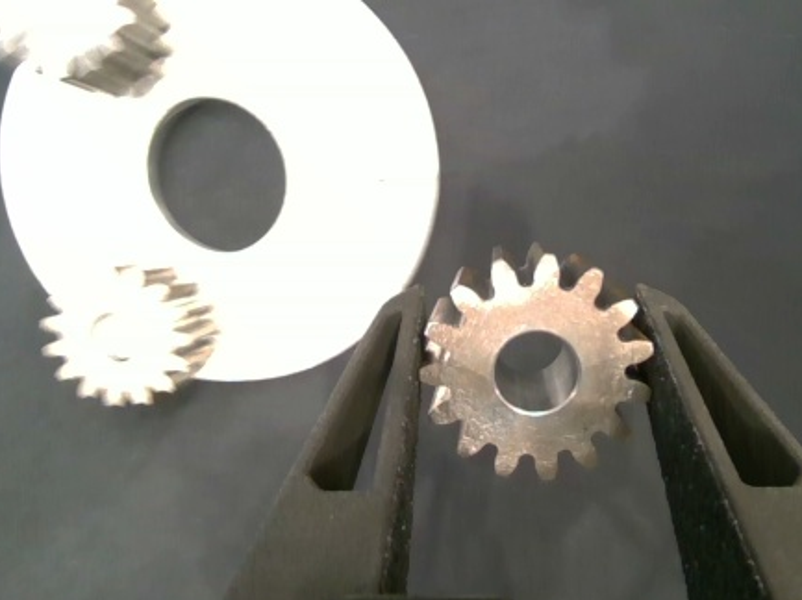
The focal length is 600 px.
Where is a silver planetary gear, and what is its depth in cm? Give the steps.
Pixel: (530, 406)
Edges: (437, 306), (619, 415)
Span in pixels = sqrt((619 - 437)^2 + (415 - 306)^2) = 212 px
Real span: about 3.9 cm
Depth = focal length * real span / span in pixels = 600 * 3.9 / 212 = 11.0 cm
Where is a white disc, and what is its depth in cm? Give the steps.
Pixel: (300, 58)
Edges: (4, 190), (436, 190)
Span in pixels = 436 - 4 = 432 px
Real span: about 14.1 cm
Depth = focal length * real span / span in pixels = 600 * 14.1 / 432 = 19.6 cm
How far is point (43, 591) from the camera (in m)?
0.228
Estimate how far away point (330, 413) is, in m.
0.087
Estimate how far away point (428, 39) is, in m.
0.194
